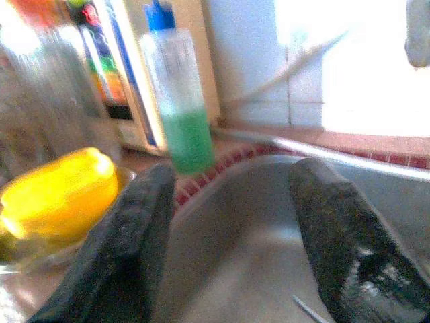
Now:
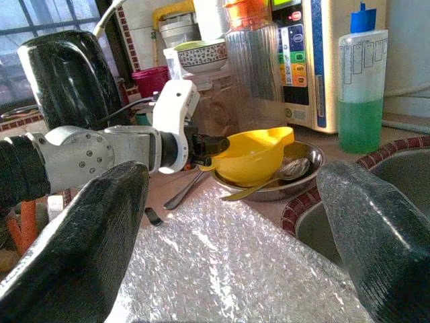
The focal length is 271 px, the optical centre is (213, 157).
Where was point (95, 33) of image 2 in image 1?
out of view
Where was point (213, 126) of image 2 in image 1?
[16, 159]
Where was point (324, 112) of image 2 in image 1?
[149, 127]
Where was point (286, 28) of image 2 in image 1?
[87, 28]
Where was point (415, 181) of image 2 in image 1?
[255, 191]
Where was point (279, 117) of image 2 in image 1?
[111, 137]
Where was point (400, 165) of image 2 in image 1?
[238, 177]
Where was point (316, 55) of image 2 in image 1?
[124, 61]
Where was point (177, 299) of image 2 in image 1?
out of view
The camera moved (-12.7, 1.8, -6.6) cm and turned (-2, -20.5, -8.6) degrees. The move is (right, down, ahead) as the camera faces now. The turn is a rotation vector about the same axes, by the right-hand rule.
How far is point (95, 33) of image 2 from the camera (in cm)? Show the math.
In image 1: out of view, so can't triangulate
Depth: about 54.2 cm
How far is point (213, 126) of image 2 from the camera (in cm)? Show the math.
In image 1: (16, 159)
Lens distortion: small
Corrected for the turn = (16, 159) rotated by (2, 20.5, 8.6) degrees = (139, 132)
Disparity in x = 139 - 213 = -74 px
Pixels from centre = 139 - 213 = -74 px
Depth = (focal length * move right - pixels from centre * move ahead) / disparity = (271 * (-12.7) - (-74) * (-6.6)) / (-74) = (-3441.7 - 488.4) / (-74) = -3930.1 / (-74) = 53.1 cm
